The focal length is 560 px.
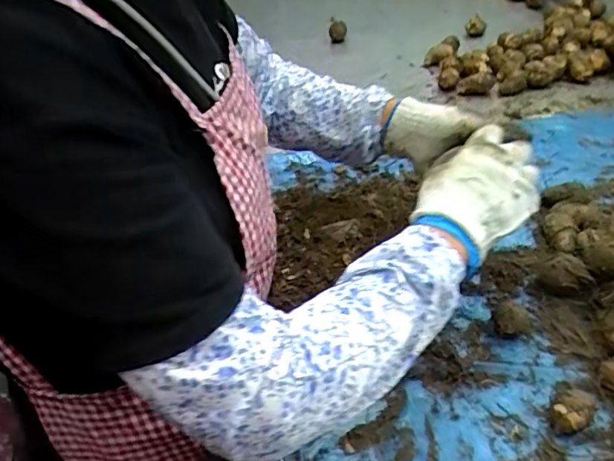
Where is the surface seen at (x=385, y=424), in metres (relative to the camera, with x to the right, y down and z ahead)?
(0.073, 0.180, 0.522)

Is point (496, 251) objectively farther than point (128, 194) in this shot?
Yes

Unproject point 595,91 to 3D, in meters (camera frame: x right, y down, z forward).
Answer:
(0.505, -0.244, 0.985)

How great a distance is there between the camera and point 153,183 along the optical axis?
0.320 meters

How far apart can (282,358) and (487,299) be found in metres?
0.357

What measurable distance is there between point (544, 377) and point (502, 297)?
4.34 inches

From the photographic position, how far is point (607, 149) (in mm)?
840

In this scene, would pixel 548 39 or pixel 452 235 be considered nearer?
pixel 452 235

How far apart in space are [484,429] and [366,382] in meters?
0.190

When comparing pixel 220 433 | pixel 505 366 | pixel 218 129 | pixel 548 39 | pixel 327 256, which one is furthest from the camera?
pixel 548 39

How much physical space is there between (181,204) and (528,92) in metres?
0.841

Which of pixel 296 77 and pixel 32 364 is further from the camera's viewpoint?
pixel 296 77

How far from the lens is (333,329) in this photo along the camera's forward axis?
0.390 m

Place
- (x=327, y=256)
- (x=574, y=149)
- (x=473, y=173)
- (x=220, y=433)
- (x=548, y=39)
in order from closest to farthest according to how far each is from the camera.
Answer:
(x=220, y=433) → (x=473, y=173) → (x=327, y=256) → (x=574, y=149) → (x=548, y=39)

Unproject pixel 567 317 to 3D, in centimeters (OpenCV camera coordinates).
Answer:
(28.0, 9.4, 60.5)

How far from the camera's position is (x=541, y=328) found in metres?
0.603

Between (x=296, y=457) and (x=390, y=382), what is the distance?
5.56 inches

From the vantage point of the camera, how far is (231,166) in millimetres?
435

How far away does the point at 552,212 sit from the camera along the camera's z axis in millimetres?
703

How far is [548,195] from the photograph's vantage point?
738 mm

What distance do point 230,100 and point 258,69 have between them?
0.707ft

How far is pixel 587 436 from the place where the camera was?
0.509 m

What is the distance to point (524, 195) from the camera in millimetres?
496
